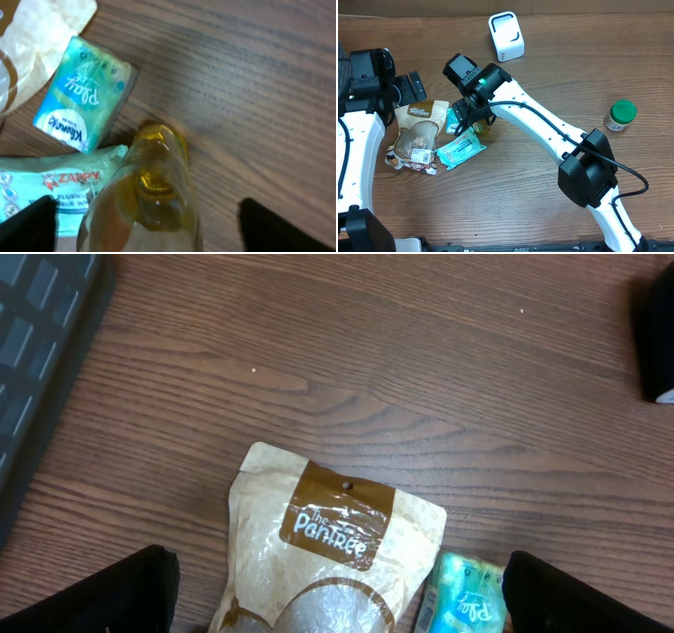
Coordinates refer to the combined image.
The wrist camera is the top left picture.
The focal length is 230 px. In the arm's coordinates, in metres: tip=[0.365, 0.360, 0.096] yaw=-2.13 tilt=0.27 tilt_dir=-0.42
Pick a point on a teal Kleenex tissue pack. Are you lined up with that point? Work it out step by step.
Teal Kleenex tissue pack: pixel (82, 94)
Going straight down, the gripper lands at: (159, 146)
Error right in the picture ≈ -0.055 m
Error up in the picture ≈ 0.044 m
Picture right, in the arm's axes = (cos(yaw), sin(yaw)) = (cos(-2.13), sin(-2.13)) = (-0.531, -0.848)
Picture up, in the arm's axes = (-sin(yaw), cos(yaw)) = (0.848, -0.531)
Move = error right × picture right + error up × picture up = -0.055 × (-0.531, -0.848) + 0.044 × (0.848, -0.531) = (0.067, 0.023) m
Target = tip + move = (0.365, 0.360) + (0.067, 0.023) = (0.432, 0.383) m
Length of the move = √(0.067² + 0.023²) = 0.071 m
Lined up (within 0.02 m)? 0.071 ≥ 0.02, so no
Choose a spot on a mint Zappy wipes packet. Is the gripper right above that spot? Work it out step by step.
Mint Zappy wipes packet: pixel (52, 185)
Going straight down, the gripper lands at: (159, 146)
Error right in the picture ≈ -0.082 m
Error up in the picture ≈ -0.027 m
Picture right, in the arm's axes = (cos(yaw), sin(yaw)) = (cos(-2.13), sin(-2.13)) = (-0.531, -0.848)
Picture up, in the arm's axes = (-sin(yaw), cos(yaw)) = (0.848, -0.531)
Move = error right × picture right + error up × picture up = -0.082 × (-0.531, -0.848) + (-0.027) × (0.848, -0.531) = (0.021, 0.084) m
Target = tip + move = (0.365, 0.360) + (0.021, 0.084) = (0.386, 0.444) m
Length of the move = √(0.021² + 0.084²) = 0.087 m
Lined up (within 0.02 m)? 0.087 ≥ 0.02, so no
